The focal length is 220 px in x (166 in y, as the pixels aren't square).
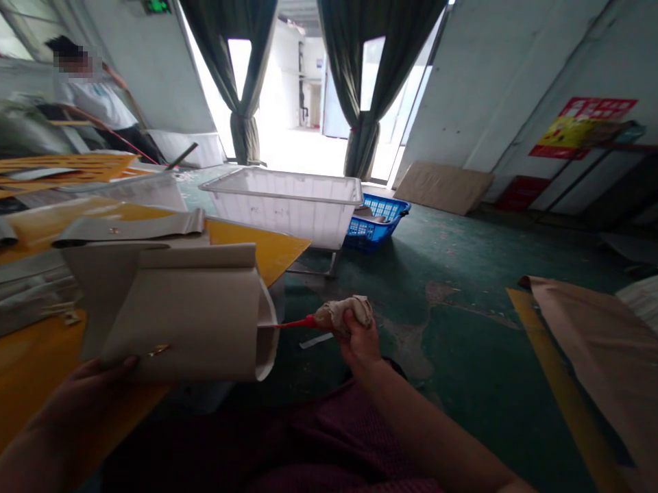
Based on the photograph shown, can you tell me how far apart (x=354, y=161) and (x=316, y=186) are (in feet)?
8.012

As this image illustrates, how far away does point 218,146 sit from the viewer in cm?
425.5

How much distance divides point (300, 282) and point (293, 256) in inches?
30.75

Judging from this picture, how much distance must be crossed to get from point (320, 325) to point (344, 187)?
1.184 m

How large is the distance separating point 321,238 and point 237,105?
12.525 ft

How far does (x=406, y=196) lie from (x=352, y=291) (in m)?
2.467

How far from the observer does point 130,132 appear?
2782mm

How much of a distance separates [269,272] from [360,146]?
11.073 feet

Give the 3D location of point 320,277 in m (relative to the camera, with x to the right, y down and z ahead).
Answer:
(-0.059, 0.280, 1.451)

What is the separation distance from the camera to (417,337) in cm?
108.0

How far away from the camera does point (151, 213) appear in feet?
2.652

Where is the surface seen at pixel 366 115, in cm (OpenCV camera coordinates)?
(48.8, -228.3, 289.0)

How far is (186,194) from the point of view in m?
2.714

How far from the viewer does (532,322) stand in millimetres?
1301

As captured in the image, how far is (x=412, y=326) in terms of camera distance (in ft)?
3.731

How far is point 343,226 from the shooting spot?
1.047 metres

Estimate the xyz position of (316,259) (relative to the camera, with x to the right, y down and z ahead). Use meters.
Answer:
(-0.092, 0.123, 1.589)

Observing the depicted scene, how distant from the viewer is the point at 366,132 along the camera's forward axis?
3.068 m
